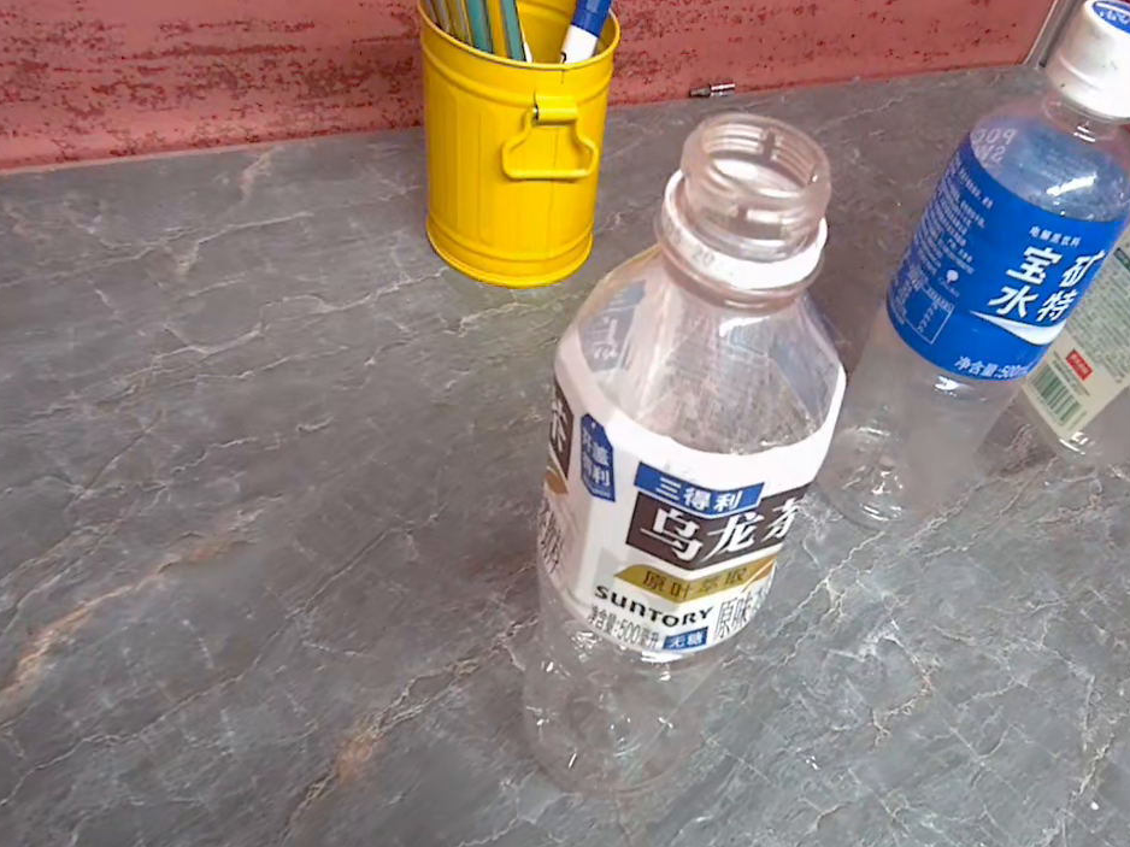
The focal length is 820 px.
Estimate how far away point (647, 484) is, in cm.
16.5
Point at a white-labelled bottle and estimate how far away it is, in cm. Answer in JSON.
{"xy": [689, 451], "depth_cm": 15.8}
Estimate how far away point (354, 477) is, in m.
0.343
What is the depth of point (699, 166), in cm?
14.4
